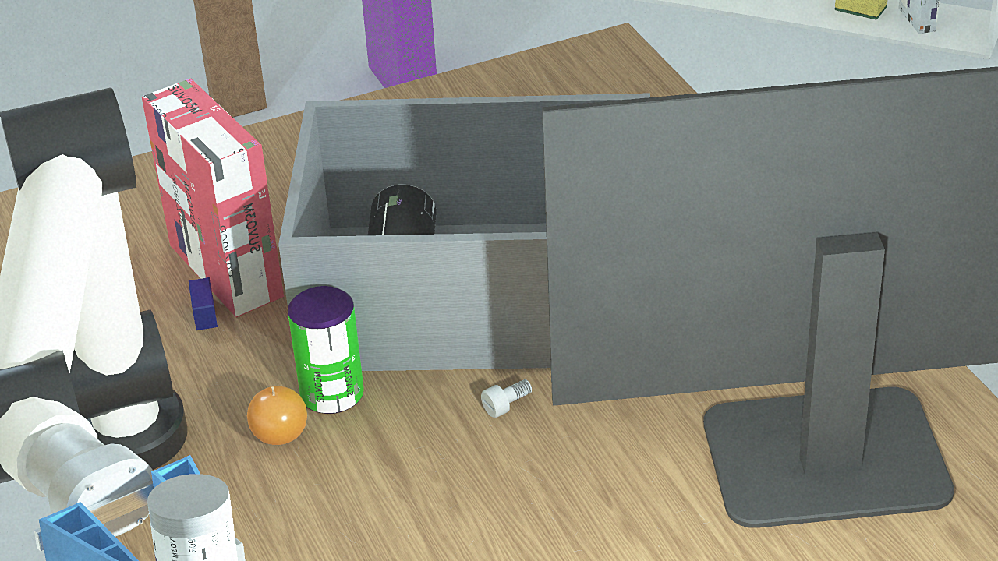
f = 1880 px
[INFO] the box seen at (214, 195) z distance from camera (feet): 6
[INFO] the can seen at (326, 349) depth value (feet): 6
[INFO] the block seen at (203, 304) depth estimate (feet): 7
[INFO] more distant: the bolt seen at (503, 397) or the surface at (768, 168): bolt seen at (503, 397)
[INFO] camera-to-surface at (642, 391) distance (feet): 6
